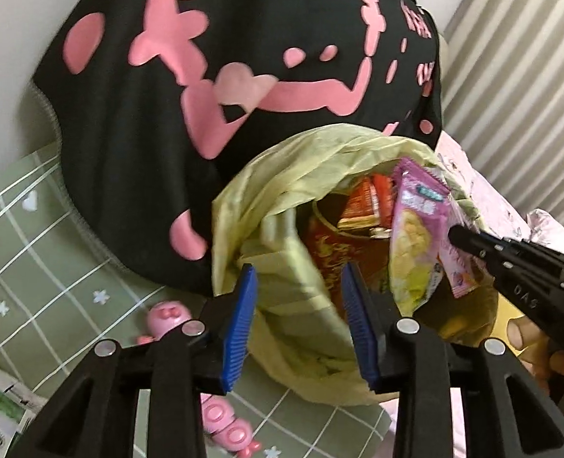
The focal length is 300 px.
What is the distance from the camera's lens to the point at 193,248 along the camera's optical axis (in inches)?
8.36

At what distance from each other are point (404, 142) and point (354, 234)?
0.098m

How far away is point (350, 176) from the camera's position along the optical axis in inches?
9.17

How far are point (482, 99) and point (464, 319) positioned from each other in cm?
186.2

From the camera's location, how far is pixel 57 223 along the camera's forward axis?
0.182 metres

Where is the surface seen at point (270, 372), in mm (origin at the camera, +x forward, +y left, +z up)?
(220, 10, -117)

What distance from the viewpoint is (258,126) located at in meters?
0.270

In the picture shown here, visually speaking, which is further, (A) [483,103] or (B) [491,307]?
(A) [483,103]

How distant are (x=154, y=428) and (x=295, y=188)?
176mm

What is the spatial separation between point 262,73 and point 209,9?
0.236 feet

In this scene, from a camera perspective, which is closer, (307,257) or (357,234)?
(307,257)

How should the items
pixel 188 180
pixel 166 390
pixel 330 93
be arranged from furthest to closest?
1. pixel 330 93
2. pixel 188 180
3. pixel 166 390

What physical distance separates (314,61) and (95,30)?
191mm

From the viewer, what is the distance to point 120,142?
0.560 ft

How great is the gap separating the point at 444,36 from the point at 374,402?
6.604 ft

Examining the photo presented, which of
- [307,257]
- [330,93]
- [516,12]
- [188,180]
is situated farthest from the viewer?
[516,12]

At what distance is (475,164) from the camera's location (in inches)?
66.23

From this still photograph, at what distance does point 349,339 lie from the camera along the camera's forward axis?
0.171 m

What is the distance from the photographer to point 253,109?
235mm

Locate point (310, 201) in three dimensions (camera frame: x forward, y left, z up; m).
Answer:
(0.225, -0.022, 0.021)

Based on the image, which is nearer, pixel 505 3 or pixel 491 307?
pixel 491 307

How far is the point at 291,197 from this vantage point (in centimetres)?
20.2

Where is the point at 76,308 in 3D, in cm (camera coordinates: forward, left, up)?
(20.5, 17.7, -7.3)
